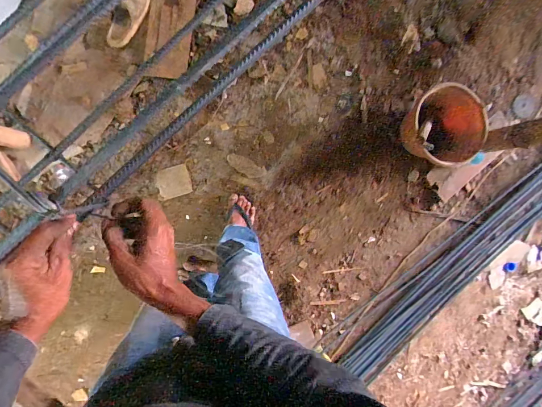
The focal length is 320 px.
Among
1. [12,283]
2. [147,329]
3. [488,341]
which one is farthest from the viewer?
[488,341]

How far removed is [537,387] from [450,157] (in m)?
1.064

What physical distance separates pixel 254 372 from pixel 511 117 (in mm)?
1494

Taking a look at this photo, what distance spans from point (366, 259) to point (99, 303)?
3.498 feet

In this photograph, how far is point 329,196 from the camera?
4.168 feet

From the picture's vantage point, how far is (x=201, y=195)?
1.265 m

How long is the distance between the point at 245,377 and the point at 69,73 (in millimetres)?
1320

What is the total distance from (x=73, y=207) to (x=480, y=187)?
159.0 cm

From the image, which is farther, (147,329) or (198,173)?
(198,173)

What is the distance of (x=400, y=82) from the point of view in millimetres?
1224

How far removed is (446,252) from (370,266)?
11.63 inches

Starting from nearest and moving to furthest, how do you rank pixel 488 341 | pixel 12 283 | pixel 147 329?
pixel 12 283, pixel 147 329, pixel 488 341

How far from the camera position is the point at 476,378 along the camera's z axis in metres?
1.303

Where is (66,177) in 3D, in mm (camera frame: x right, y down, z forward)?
(-779, -98, 1226)

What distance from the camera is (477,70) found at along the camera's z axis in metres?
1.236

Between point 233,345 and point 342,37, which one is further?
point 342,37

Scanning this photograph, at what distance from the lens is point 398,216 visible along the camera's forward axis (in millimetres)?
1287

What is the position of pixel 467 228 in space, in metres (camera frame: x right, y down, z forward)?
(0.769, 0.097, 1.258)

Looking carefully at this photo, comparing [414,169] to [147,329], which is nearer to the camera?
[147,329]

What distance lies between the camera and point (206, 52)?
1237 mm

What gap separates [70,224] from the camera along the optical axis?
0.381m

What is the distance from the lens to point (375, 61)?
1236mm

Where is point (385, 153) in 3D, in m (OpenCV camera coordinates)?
(0.447, -0.196, 1.257)
